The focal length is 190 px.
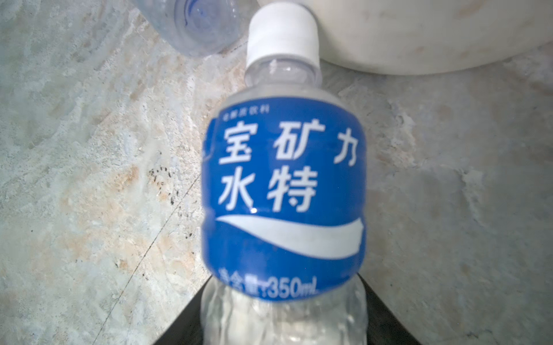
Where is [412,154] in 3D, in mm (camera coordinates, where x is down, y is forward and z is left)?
(-7, 99, -65)

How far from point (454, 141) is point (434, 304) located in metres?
0.074

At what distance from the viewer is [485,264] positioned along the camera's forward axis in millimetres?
88

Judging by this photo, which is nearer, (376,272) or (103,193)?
(376,272)

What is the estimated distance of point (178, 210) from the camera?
13.5 centimetres

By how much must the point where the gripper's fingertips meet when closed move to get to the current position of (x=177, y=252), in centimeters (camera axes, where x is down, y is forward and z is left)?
(0.3, 3.8, 7.1)

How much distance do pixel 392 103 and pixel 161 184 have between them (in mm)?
157

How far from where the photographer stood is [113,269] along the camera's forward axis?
0.147m

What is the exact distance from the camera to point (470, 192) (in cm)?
9.1

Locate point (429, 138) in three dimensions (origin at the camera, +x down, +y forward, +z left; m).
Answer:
(-0.015, 0.097, -0.072)

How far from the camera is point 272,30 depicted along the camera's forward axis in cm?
7.0

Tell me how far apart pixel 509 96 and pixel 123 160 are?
24.0cm

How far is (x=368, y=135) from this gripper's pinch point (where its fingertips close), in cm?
8.3

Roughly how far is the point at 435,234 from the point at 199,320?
106mm

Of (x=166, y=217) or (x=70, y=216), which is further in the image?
(x=70, y=216)

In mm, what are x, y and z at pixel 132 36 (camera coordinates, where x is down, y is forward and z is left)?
(-102, 159, 124)

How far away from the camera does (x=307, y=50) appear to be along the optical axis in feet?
0.231

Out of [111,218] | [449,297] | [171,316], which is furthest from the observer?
[111,218]

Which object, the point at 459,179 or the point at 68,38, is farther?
the point at 68,38

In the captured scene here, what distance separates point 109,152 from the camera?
0.515ft

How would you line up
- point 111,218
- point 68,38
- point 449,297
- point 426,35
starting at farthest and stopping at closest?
point 68,38, point 111,218, point 449,297, point 426,35

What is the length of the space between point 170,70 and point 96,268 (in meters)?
0.155

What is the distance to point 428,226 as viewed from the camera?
0.095 m

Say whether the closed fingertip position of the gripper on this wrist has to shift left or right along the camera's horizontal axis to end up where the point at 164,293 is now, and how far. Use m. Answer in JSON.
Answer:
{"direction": "left", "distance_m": 0.081}

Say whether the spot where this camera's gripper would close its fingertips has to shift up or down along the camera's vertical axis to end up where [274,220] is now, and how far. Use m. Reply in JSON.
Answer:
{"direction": "up", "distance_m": 0.039}

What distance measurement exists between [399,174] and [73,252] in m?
0.249

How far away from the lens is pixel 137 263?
0.464 ft
